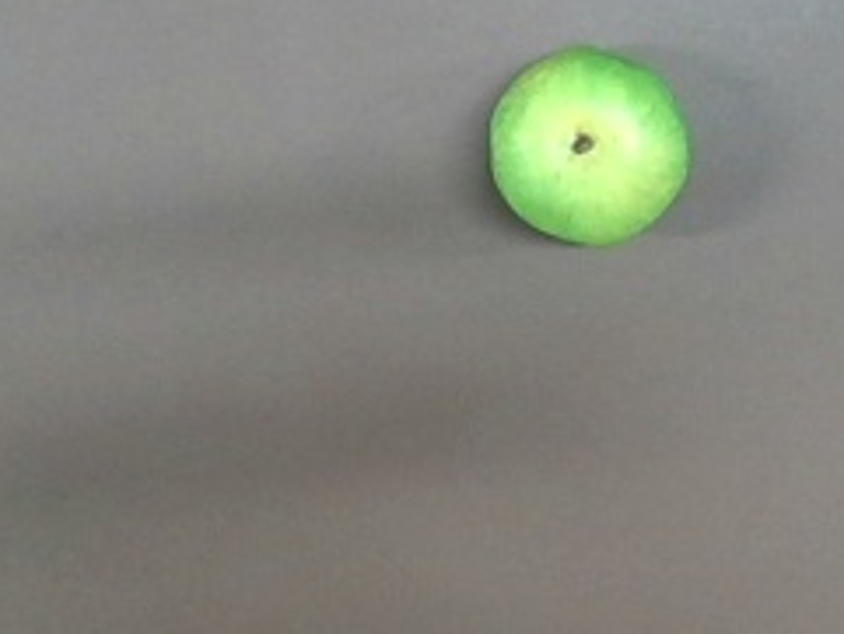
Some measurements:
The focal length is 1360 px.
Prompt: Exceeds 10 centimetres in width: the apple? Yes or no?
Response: no

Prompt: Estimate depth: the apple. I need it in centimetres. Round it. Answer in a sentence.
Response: The range from the camera to the apple is 50 centimetres.

